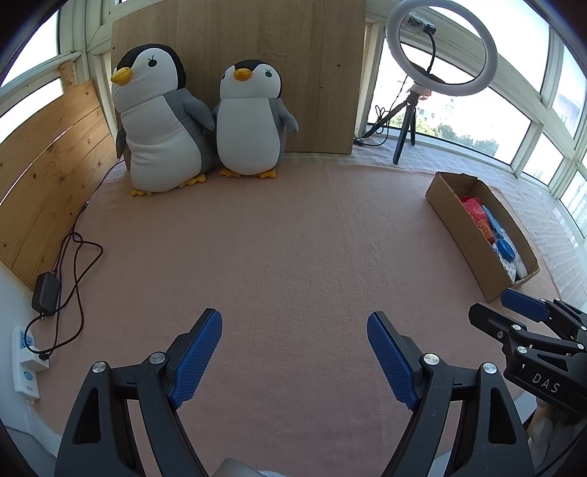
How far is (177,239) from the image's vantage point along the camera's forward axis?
0.992 feet

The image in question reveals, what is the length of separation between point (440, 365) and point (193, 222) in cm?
34.5

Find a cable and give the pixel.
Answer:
[73,257]

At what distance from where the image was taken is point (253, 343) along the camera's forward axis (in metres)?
0.226

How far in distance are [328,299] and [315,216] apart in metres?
0.138

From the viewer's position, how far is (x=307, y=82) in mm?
360

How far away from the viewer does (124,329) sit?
213 millimetres

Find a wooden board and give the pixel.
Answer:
[257,55]

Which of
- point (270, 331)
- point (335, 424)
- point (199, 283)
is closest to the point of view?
point (335, 424)

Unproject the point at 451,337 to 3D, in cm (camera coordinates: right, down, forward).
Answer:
(21.0, 11.6, 23.3)

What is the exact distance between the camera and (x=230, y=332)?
0.757 feet

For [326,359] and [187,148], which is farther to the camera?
[187,148]

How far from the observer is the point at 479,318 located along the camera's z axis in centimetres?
12.1

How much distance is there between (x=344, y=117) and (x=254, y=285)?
1.286 feet

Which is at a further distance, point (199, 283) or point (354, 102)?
point (354, 102)

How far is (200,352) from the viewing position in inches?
3.23

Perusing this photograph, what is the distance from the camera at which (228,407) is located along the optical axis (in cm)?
18.1

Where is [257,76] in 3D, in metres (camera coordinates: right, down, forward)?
(-0.057, -0.263, 0.265)

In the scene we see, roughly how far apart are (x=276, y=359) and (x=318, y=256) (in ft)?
0.471
